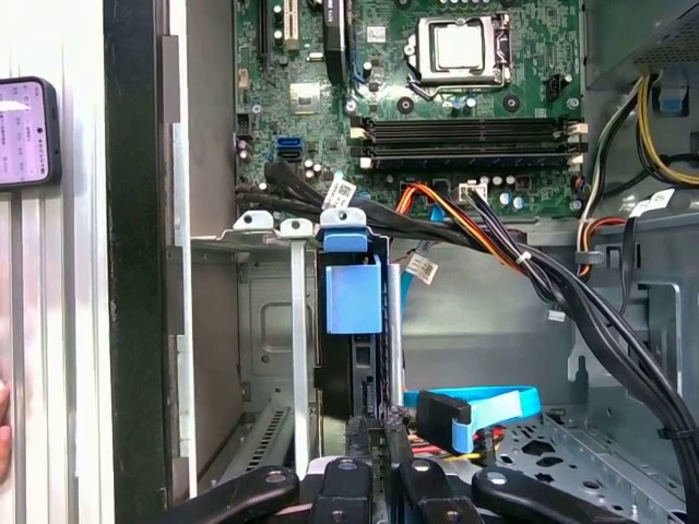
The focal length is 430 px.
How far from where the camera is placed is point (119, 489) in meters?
0.15

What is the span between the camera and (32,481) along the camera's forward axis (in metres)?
0.33

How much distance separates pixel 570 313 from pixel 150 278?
209mm

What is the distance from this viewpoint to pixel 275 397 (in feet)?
1.04

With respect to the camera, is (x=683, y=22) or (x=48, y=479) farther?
(x=48, y=479)

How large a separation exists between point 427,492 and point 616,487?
0.592 ft

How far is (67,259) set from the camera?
0.32 meters

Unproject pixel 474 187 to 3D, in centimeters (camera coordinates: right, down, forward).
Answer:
(8.1, -5.2, 28.1)

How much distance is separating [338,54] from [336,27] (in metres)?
0.01

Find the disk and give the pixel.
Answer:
(355,300)

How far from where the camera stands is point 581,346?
10.27 inches

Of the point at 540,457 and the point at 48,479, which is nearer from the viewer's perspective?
the point at 540,457

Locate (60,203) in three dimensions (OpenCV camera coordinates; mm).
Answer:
(-219, -48, 324)

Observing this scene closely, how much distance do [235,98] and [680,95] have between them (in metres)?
0.32

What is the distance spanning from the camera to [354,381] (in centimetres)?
17.1

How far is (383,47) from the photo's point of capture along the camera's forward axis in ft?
1.00

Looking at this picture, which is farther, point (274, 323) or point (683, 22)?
point (274, 323)

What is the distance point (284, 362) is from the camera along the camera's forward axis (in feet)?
1.04
